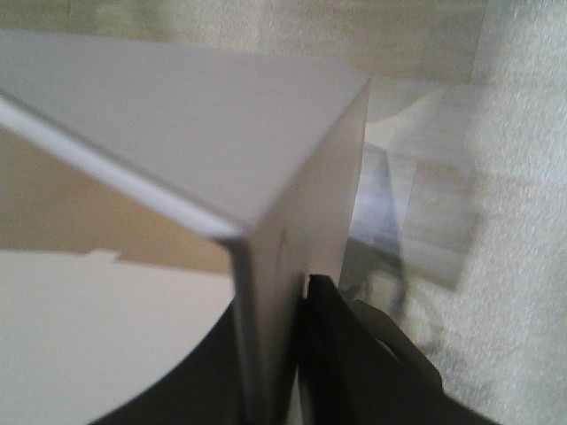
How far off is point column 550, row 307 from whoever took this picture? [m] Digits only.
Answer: 0.619
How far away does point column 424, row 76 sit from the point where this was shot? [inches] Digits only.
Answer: 26.4
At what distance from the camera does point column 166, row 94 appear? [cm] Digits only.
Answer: 11.4
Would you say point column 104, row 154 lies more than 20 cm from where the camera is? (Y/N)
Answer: N.
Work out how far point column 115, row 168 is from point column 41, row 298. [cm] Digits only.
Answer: 26.9
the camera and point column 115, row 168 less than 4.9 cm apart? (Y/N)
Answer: N.
